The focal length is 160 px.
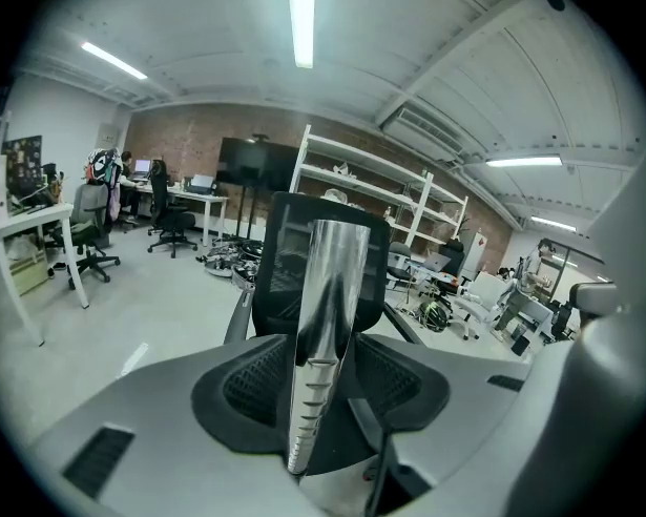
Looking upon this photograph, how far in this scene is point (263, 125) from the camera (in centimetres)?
231.8

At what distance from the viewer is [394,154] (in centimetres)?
269.9

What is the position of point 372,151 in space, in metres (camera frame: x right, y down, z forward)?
(0.948, -2.052, 2.657)

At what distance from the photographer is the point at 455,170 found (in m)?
2.723

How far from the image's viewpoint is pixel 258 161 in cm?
216.1

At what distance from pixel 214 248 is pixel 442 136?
4.083 metres

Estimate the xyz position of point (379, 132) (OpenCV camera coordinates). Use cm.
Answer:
(106.5, -236.0, 244.3)

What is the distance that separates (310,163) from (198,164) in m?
2.216

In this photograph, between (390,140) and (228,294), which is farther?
(390,140)

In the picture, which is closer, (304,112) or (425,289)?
(304,112)

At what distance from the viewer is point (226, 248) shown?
6.853 feet

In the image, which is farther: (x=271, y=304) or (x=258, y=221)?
(x=258, y=221)

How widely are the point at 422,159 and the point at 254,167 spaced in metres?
3.321

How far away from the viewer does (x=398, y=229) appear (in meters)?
2.998

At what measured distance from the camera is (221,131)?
2.231 meters

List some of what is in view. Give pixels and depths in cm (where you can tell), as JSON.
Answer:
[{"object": "dark screen", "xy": [261, 163], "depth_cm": 217.8}, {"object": "vacuum wand", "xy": [330, 297]}]

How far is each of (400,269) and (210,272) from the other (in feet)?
8.959

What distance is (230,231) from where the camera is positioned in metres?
2.823
